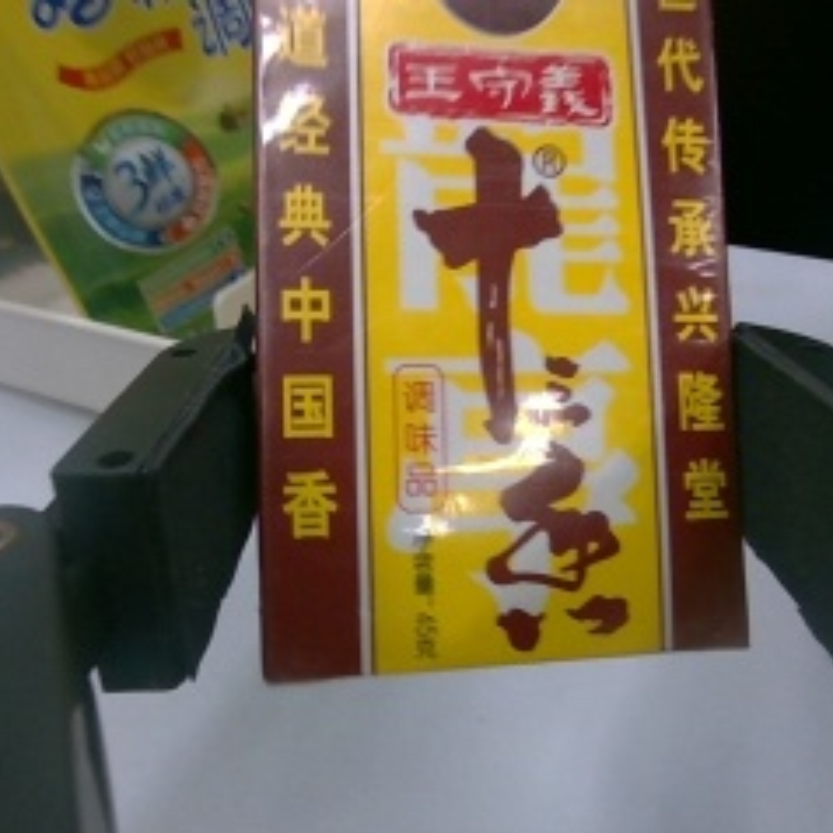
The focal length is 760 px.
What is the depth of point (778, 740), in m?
0.17
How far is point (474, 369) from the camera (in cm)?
9.5
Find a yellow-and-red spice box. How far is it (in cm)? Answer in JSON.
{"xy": [498, 481], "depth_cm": 9.4}
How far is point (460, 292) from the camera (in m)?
0.10
